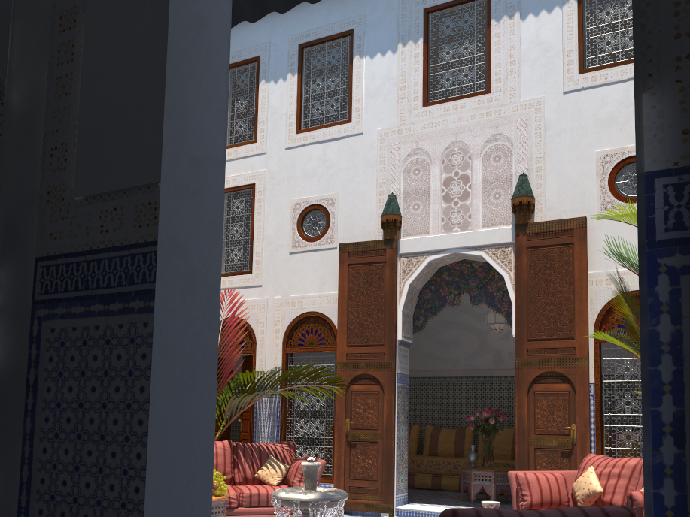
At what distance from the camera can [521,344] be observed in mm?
5352

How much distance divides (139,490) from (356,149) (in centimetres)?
573

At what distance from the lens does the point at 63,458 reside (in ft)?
3.91

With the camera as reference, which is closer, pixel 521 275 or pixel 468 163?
pixel 521 275

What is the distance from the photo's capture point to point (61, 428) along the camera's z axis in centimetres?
121

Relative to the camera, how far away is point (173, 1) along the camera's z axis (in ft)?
3.55

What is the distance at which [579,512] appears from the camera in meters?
1.59

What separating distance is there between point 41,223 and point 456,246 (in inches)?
189

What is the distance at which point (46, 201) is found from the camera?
1358 millimetres

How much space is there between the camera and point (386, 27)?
6760 mm

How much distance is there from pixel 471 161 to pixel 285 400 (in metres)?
2.85

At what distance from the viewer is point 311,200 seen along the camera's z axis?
6730 millimetres

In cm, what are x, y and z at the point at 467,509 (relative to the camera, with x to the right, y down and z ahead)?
(29, 60, 151)

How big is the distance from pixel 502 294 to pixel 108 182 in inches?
196

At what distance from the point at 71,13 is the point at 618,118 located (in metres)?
4.94

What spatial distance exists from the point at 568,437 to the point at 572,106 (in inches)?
108

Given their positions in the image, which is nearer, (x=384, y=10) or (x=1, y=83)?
(x=1, y=83)

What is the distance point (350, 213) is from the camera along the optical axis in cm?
649

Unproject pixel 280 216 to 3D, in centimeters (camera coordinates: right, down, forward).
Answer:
(-66, -42, 689)

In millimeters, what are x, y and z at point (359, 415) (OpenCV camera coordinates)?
(130, 1424, 5880)

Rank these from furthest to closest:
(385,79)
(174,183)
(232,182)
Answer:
(232,182) > (385,79) > (174,183)

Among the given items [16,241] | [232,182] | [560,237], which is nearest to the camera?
[16,241]

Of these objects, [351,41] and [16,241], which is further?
[351,41]
